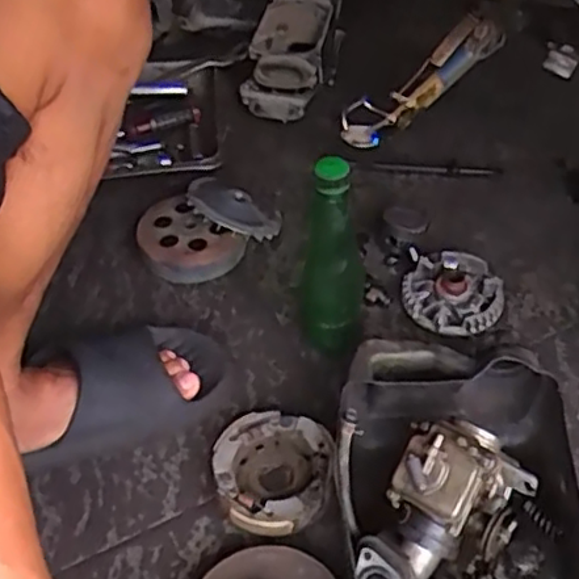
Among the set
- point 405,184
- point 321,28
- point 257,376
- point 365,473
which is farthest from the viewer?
point 321,28

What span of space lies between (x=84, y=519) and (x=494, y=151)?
69.7 cm

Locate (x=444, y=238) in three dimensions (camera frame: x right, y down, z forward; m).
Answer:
(0.180, -0.060, 0.877)

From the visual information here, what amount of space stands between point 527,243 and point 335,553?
1.376 feet

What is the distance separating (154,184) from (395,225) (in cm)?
29.8

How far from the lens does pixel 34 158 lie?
465mm

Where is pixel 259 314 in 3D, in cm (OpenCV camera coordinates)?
(-3.2, 2.6, 80.8)

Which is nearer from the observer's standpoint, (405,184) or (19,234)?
(19,234)

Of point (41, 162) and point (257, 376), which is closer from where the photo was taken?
point (41, 162)

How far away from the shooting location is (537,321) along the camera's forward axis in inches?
30.38

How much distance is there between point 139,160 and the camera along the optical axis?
95.7 centimetres

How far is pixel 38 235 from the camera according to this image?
0.491 meters

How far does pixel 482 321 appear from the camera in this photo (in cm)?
74.9

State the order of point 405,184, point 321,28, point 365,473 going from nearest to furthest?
point 365,473
point 405,184
point 321,28

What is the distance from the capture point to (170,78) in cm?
108.1

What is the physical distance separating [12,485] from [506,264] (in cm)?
58.1

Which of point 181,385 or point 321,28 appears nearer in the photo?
point 181,385

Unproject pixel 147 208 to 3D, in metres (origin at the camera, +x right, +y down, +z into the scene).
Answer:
(-0.166, -0.095, 0.892)

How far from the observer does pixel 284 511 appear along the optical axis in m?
0.620

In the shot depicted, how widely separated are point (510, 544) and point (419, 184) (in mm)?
483

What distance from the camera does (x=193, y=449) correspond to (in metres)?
0.688

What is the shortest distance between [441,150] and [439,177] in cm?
9.0

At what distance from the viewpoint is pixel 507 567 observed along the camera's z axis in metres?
0.586
